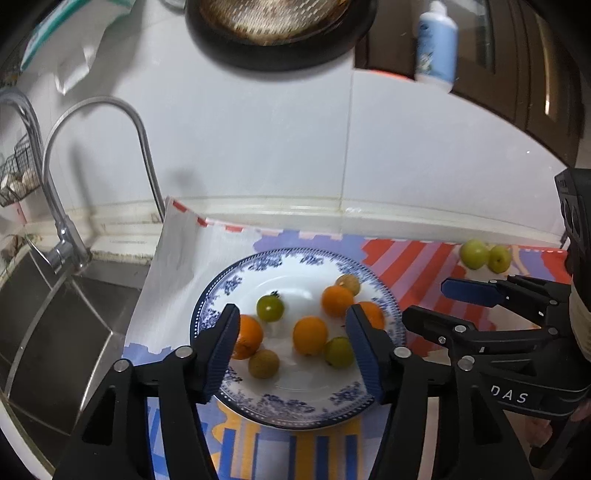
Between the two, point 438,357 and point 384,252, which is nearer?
point 438,357

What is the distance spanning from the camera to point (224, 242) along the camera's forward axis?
30.4 cm

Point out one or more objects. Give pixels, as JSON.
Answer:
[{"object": "steel sink", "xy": [55, 324]}]

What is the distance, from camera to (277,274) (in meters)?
0.274

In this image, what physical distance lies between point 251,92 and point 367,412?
0.358 meters

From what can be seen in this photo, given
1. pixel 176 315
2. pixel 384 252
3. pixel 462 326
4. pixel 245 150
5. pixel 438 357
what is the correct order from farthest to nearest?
1. pixel 384 252
2. pixel 245 150
3. pixel 176 315
4. pixel 438 357
5. pixel 462 326

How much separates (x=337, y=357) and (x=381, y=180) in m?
0.238

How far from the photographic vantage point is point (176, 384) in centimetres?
5.7

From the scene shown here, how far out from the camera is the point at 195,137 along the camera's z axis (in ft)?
0.863

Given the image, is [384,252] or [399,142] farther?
[384,252]

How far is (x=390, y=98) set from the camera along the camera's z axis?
8.53 inches

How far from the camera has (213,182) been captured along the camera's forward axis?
308 millimetres

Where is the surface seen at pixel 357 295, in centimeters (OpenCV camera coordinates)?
(7.3, 5.1, 24.8)

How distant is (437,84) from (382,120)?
110 millimetres

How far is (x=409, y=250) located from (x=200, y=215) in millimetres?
325

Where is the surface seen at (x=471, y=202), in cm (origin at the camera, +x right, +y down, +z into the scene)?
(30.3, -8.2, 29.3)

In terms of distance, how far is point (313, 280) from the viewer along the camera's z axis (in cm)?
26.7

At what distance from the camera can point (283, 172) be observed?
0.296 m
